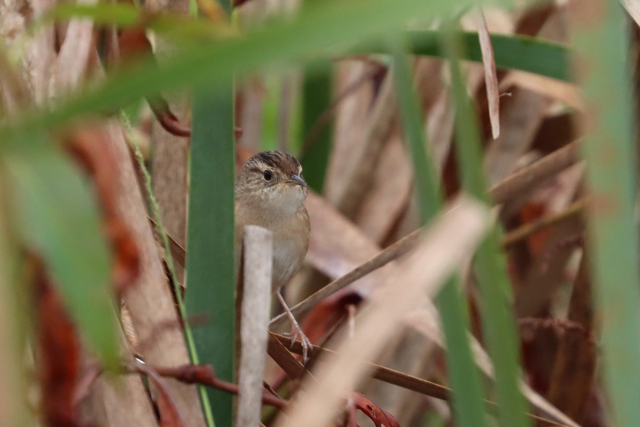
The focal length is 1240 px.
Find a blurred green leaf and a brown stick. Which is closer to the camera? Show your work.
Blurred green leaf: at (65, 239), depth ≈ 39.8 cm
Brown stick: at (204, 379), depth ≈ 50.8 cm
Comparison: 39.8 < 50.8
Closer: blurred green leaf
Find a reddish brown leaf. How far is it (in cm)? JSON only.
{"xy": [105, 191], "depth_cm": 43.4}
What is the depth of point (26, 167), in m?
0.407
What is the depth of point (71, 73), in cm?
53.6
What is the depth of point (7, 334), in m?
0.419
